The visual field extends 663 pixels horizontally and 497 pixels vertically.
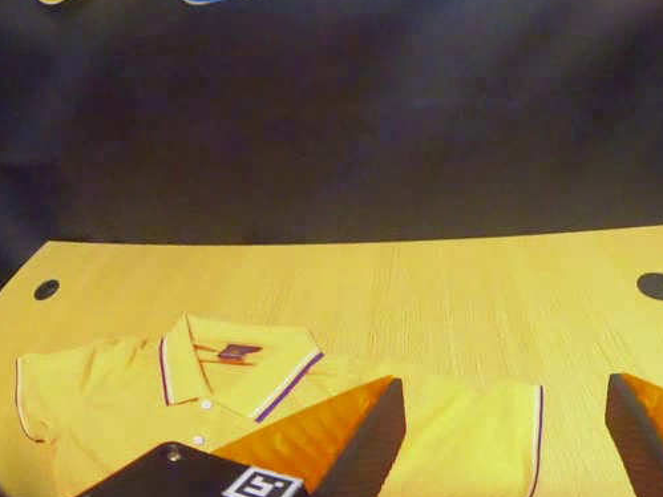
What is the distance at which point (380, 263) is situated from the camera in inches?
21.73

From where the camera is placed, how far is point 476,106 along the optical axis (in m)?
0.453

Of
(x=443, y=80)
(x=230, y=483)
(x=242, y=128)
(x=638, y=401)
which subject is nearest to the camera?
(x=230, y=483)

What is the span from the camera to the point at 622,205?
0.483m

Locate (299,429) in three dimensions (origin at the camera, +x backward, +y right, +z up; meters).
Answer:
(-0.117, -0.013, -0.058)

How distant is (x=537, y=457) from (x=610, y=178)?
1.331ft

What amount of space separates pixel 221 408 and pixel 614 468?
33.2cm

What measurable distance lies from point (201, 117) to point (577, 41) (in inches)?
18.24

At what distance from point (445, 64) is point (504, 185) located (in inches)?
7.32

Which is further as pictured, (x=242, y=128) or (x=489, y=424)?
(x=242, y=128)

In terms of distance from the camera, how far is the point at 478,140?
47.6cm

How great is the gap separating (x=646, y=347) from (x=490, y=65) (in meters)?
0.380

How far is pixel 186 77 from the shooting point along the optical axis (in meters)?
0.499

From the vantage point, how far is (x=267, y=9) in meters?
0.432

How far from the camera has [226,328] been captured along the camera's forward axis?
47.9 cm

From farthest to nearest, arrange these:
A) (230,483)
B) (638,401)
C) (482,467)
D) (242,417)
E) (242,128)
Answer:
1. (242,128)
2. (242,417)
3. (482,467)
4. (638,401)
5. (230,483)

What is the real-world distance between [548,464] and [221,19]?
0.597m

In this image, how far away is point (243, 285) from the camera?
0.562 m

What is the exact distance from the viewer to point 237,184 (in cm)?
57.2

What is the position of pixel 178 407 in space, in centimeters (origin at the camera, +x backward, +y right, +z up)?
(-37.4, -16.0, -16.3)

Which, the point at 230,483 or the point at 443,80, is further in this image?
the point at 443,80

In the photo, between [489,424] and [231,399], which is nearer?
[489,424]

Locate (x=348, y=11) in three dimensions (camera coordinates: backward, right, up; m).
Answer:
(-0.417, -0.004, 0.288)
